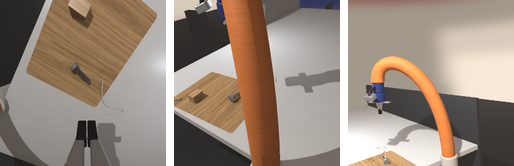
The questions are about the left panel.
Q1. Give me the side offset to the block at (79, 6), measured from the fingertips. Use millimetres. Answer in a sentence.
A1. Measured sideways from the fingers, the position of the block at (79, 6) is 15mm left.

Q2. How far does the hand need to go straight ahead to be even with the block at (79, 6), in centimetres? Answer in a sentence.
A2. In the pointing direction, the distance still to close between the jaws and the block at (79, 6) is 23cm.

